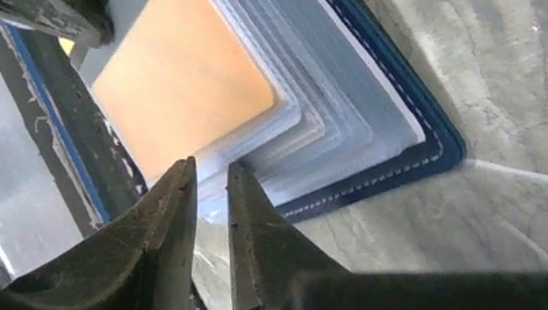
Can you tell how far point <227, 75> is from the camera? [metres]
It's about 0.129 m away.
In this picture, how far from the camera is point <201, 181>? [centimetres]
About 16.6 cm.
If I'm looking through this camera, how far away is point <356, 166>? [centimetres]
Depth: 13.5 cm.
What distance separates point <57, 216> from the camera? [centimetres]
Close to 39.6 cm.
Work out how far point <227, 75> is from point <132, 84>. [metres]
About 0.043 m apart.
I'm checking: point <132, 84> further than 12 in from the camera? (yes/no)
No.
